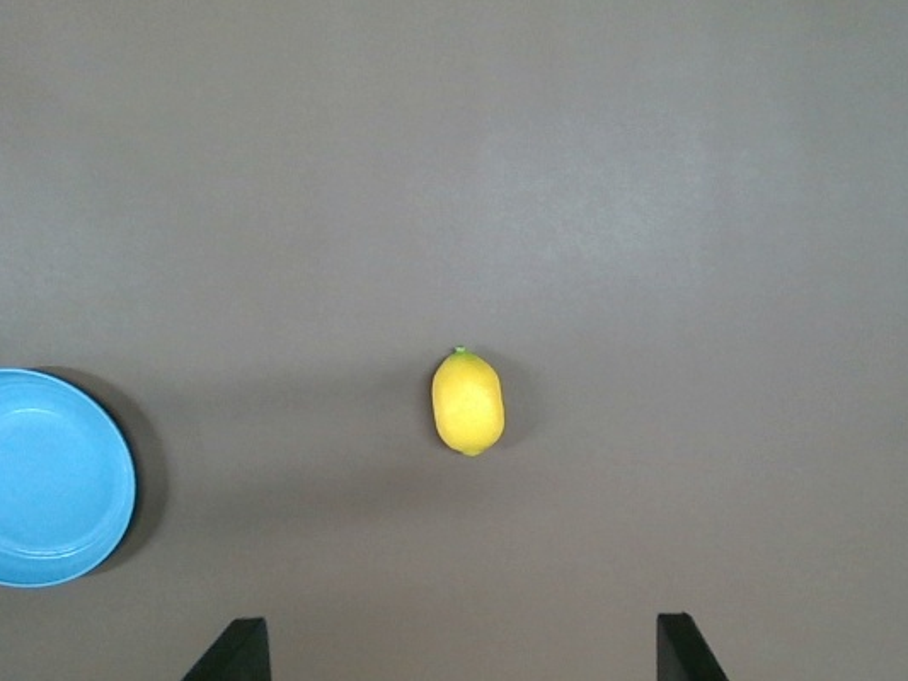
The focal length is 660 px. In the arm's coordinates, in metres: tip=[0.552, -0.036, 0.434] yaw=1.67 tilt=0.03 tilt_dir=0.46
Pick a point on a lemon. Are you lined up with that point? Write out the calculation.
Lemon: pixel (467, 402)
Going straight down, the gripper lands at: (486, 393)
Offset right in the picture ≈ -0.015 m
Offset up in the picture ≈ -0.007 m
Picture right, in the arm's axes = (cos(yaw), sin(yaw)) = (cos(1.67), sin(1.67)) = (-0.099, 0.995)
Picture up, in the arm's axes = (-sin(yaw), cos(yaw)) = (-0.995, -0.099)
Move = offset right · picture right + offset up · picture up = -0.015 · (-0.099, 0.995) + (-0.007) · (-0.995, -0.099) = (0.008, -0.014) m
Goal = tip + move = (0.552, -0.036) + (0.008, -0.014) = (0.560, -0.050) m
Distance to move = √(0.008² + (-0.014)²) = 0.016 m
Lined up (within 0.02 m)? 0.016 < 0.02, so yes
